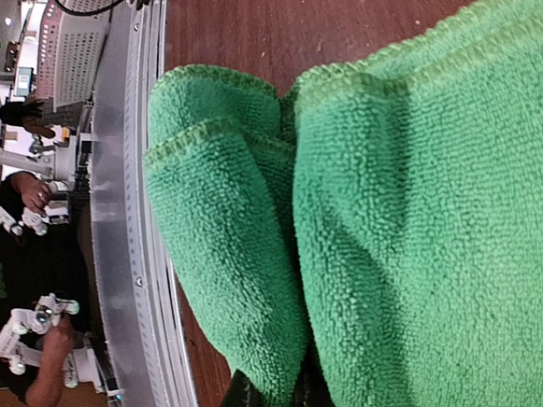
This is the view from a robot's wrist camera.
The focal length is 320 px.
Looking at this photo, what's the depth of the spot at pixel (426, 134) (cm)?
6.0 centimeters or so.
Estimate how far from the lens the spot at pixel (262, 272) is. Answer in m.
0.072 meters, roughly.
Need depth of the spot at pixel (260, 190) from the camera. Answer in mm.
I'd estimate 75 millimeters.
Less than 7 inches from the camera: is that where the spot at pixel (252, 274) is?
yep
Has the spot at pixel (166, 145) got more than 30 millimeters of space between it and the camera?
yep
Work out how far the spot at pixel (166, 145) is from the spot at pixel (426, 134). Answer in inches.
It comes to 2.4 inches.
